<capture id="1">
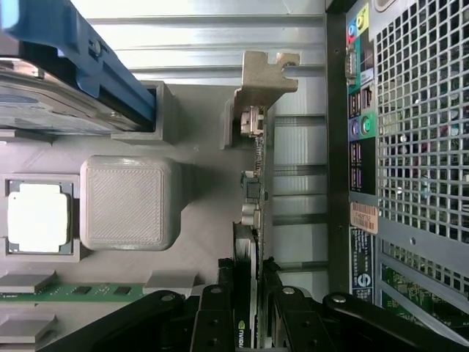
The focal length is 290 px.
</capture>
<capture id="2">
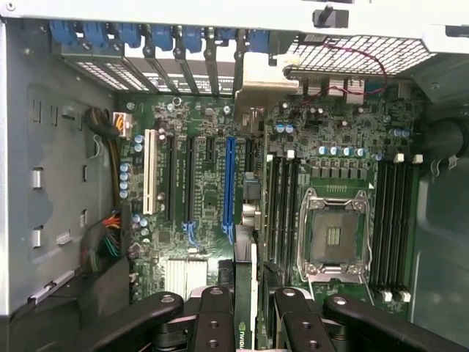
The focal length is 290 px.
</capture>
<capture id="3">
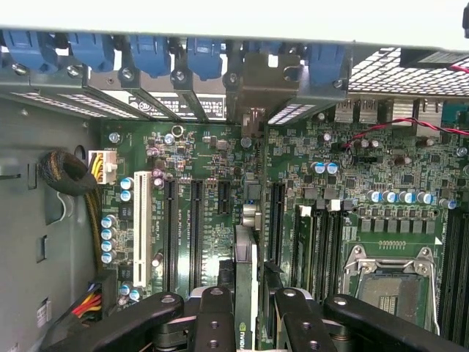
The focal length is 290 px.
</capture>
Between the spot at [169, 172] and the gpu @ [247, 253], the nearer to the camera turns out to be the gpu @ [247, 253].
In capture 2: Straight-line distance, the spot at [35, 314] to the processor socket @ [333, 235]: 26.8 centimeters.
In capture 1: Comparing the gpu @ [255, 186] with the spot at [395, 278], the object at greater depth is the spot at [395, 278].
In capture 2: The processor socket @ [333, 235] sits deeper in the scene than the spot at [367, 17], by 15.9 centimeters.
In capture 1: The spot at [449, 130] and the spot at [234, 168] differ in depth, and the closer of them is the spot at [449, 130].
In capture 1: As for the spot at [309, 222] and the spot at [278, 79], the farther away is the spot at [309, 222].
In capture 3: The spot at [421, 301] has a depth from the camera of 23.4 centimeters.
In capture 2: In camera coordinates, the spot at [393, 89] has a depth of 29.7 centimeters.
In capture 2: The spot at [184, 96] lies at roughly 30.1 centimeters from the camera.
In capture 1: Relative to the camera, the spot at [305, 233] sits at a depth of 23.5 centimeters.
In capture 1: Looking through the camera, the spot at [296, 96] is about 23.1 centimeters away.
